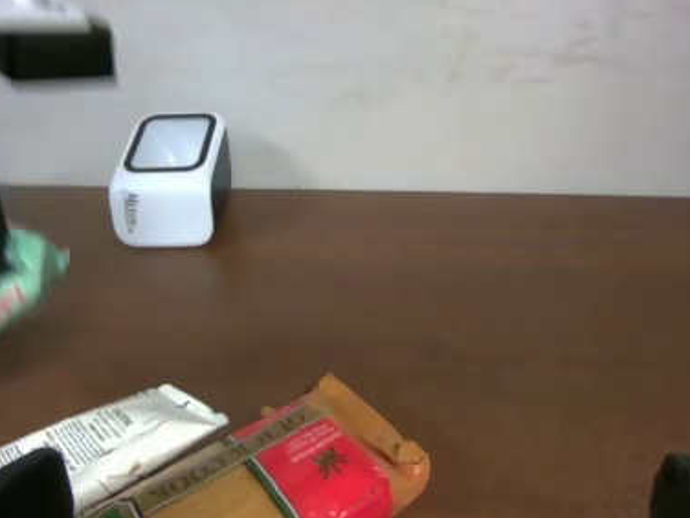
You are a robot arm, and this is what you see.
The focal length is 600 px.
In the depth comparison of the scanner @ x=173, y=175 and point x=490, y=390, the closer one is point x=490, y=390.
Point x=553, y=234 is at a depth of 53.0 centimetres.
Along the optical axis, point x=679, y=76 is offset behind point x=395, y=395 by 18.0 centimetres.
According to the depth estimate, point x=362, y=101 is 59.1 centimetres from the camera.
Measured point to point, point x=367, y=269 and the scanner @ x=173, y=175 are 18.9 centimetres apart.
